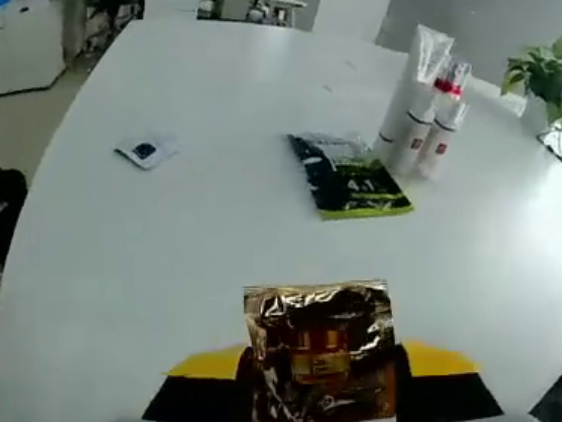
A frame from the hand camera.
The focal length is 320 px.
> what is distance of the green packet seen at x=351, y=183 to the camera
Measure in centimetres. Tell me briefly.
Around 34.2 cm.
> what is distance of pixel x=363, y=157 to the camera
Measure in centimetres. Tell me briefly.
Around 39.0 cm.
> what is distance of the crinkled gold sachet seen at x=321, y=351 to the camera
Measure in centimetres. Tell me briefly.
Around 10.6 cm.
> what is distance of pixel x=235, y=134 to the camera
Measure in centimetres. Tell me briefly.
Around 37.9 cm.
